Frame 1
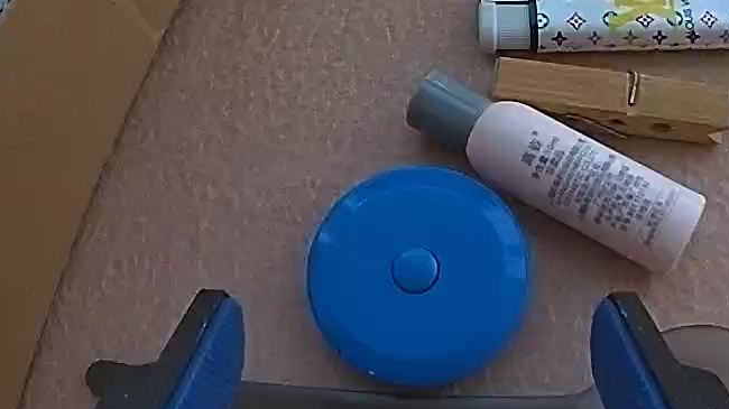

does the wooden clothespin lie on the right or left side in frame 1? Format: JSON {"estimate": "right"}
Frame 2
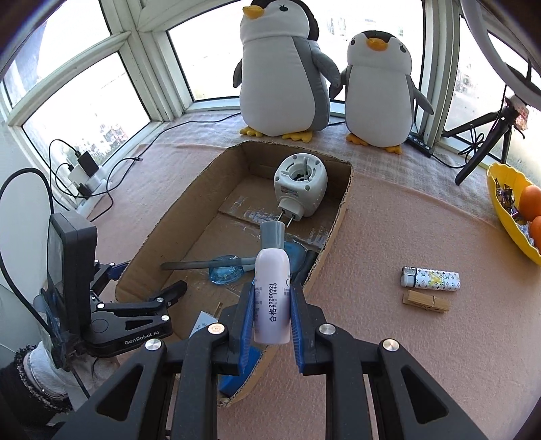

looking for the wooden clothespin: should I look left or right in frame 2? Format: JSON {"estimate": "right"}
